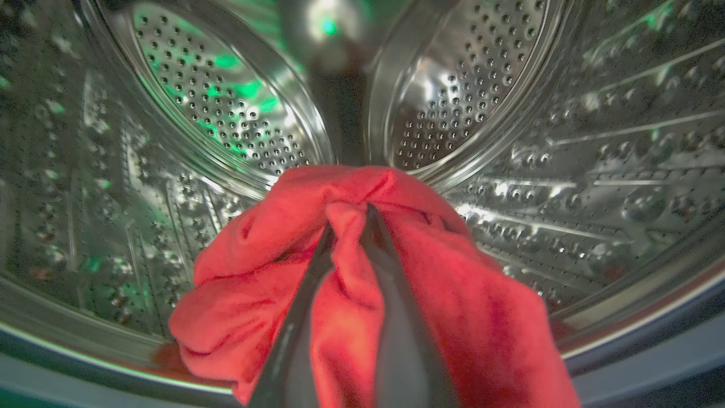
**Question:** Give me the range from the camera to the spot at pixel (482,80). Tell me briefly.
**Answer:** Depth: 36.3 cm.

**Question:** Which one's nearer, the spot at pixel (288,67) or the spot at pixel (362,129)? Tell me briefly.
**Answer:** The spot at pixel (288,67).

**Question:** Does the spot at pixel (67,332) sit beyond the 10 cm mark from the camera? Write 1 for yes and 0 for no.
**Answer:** 1

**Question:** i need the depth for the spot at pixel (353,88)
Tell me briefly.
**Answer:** 36.5 cm.

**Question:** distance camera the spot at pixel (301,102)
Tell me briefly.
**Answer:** Its depth is about 37.4 cm.

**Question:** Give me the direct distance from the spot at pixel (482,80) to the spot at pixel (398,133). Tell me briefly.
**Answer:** I'd say 13.0 cm.

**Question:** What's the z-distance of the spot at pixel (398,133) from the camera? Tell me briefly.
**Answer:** The depth is 40.6 cm.

